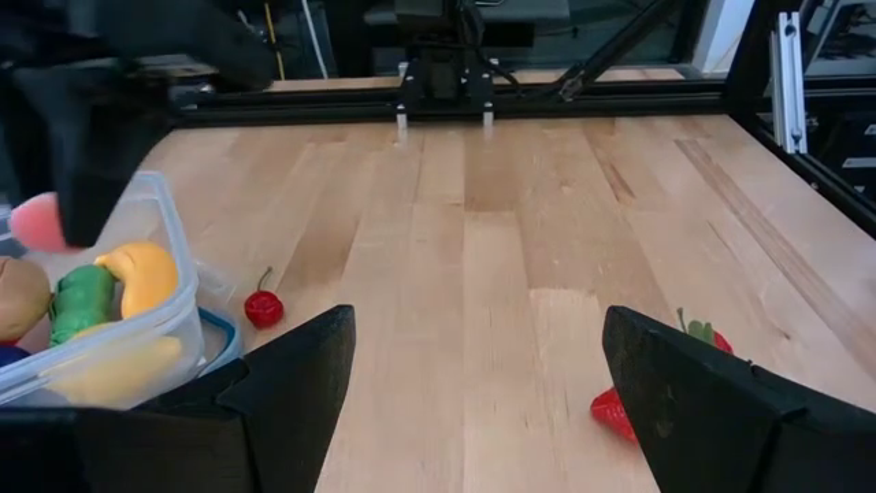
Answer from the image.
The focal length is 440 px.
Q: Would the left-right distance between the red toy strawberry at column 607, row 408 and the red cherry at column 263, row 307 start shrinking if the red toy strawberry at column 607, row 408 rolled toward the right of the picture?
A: no
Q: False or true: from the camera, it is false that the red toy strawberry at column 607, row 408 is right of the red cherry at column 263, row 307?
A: false
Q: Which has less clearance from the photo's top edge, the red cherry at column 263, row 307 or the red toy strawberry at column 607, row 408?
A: the red cherry
